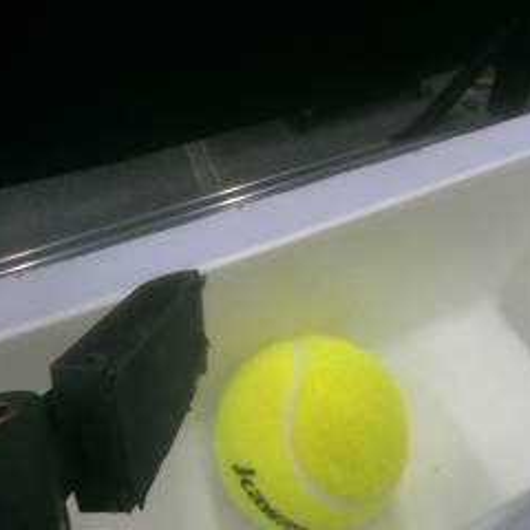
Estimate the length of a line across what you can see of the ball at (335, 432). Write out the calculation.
Real span ≈ 6.4 cm
Edge pixels: (215, 432), (407, 432)
Apparent span = 407 − 215 = 192 px
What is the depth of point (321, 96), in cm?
118.0
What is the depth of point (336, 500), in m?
0.144
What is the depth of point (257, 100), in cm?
111.5
